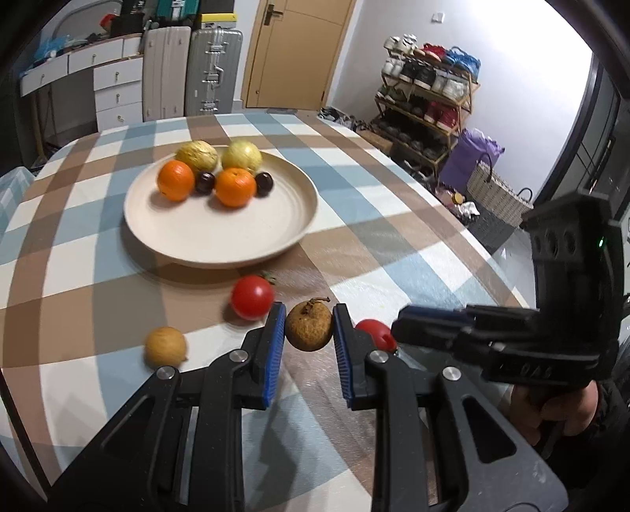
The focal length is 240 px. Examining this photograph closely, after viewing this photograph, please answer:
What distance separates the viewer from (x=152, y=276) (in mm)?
167

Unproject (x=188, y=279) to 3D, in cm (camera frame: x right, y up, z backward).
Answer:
(-9.6, -2.6, -17.6)

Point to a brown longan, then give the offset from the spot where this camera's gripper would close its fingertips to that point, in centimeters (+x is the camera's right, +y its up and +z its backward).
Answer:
(308, 325), offset (0.0, -0.3, 2.0)

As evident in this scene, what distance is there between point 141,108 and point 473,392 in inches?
72.45

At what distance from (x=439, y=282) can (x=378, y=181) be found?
0.202 meters

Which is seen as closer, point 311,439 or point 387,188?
point 311,439

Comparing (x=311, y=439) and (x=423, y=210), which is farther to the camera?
(x=423, y=210)

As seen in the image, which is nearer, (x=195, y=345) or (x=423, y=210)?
(x=195, y=345)

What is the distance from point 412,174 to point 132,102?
1968mm

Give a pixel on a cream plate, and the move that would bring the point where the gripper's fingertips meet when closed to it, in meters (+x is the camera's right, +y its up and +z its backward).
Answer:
(205, 240), offset (-0.092, 0.040, -0.072)

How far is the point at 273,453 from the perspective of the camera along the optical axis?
0.104 meters

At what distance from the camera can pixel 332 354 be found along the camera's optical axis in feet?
0.529

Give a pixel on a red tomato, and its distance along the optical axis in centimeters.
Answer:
[252,296], 15.2 centimeters

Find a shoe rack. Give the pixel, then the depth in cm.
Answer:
(425,99), 129.7 cm

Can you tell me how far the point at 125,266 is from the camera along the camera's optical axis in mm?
163

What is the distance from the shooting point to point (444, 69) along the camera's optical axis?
3.405 ft

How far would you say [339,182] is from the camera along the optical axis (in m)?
0.338

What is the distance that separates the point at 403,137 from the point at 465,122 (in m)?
0.487

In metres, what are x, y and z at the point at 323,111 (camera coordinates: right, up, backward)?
(0.136, 1.328, -2.123)

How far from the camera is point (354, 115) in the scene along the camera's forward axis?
214.3cm

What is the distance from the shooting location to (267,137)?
402 millimetres
